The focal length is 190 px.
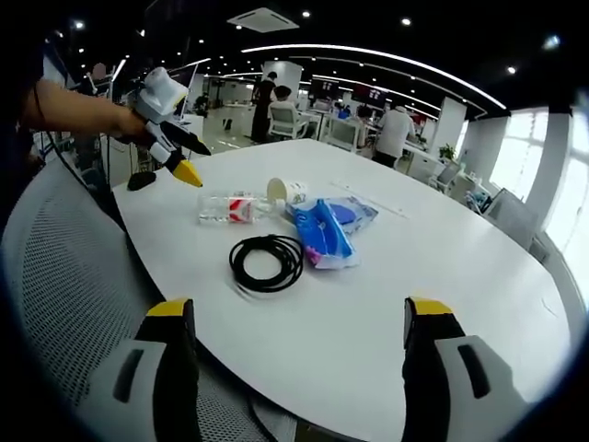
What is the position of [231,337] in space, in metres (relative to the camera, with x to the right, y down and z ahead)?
(-0.080, 0.144, 0.191)

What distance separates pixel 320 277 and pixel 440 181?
9.375 ft

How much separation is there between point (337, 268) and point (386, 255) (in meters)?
0.131

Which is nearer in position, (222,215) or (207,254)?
(207,254)

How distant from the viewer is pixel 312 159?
85.1 cm

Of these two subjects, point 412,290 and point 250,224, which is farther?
point 250,224

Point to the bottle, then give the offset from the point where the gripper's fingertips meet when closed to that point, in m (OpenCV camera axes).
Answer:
[228,207], offset (-0.143, -0.073, 0.225)

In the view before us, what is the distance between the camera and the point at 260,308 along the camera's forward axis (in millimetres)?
234

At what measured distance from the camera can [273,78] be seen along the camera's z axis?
3.262m

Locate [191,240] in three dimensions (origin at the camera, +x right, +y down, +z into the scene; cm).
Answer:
(-19.1, 4.3, 31.0)

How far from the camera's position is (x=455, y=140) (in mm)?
3719

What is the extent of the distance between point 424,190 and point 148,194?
3.824 feet

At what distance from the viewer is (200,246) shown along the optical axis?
30.4 centimetres

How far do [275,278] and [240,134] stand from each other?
482.4cm

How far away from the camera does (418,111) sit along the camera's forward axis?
4472 millimetres

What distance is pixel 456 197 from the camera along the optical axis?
2238 millimetres

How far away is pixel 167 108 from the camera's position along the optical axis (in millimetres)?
203

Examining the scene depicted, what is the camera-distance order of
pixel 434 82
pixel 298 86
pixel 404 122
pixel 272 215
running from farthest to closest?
pixel 298 86, pixel 434 82, pixel 404 122, pixel 272 215
